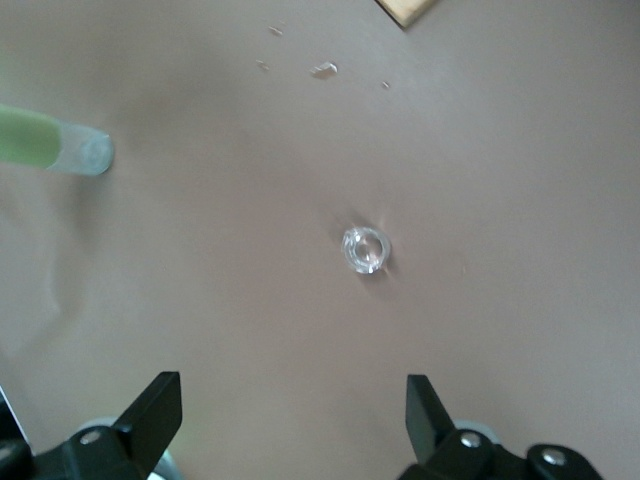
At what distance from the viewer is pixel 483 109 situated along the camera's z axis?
0.429 metres

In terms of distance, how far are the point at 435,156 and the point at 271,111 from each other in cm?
22.1

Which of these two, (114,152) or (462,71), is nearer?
(462,71)

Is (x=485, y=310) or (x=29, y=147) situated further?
(x=29, y=147)

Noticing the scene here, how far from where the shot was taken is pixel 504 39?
1.374 ft

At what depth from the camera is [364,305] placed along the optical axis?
18.97 inches

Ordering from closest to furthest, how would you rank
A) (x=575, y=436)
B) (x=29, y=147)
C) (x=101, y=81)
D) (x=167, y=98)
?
1. (x=575, y=436)
2. (x=29, y=147)
3. (x=167, y=98)
4. (x=101, y=81)

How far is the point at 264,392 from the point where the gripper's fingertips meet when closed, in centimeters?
40.4

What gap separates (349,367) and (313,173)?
25.1cm

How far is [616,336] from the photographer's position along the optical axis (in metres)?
0.398

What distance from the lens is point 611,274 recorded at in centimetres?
39.7

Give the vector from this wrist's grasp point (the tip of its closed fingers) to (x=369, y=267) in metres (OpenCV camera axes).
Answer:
(0.068, -0.028, 0.312)

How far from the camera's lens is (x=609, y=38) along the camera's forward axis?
389 millimetres

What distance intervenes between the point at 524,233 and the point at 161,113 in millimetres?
514

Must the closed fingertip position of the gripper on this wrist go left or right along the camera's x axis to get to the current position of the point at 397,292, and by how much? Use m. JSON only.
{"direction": "right", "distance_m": 0.101}

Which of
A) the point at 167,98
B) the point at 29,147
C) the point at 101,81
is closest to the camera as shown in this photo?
the point at 29,147

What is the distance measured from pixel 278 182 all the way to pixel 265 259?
0.343ft

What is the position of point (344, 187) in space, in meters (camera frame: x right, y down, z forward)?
(0.027, -0.068, 0.484)

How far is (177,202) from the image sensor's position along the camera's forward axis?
566 mm

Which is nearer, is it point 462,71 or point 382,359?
point 462,71

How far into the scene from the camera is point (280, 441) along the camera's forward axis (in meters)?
0.528

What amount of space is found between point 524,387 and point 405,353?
0.439 ft

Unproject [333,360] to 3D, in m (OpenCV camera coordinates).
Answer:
(0.014, 0.153, 0.498)

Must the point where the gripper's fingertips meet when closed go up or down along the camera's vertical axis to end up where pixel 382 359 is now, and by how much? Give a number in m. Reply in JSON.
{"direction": "down", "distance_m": 0.086}

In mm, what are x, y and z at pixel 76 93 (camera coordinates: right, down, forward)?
(-397, -239, 618)

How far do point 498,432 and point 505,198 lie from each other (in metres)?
0.266

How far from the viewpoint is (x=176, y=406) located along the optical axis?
0.146 metres
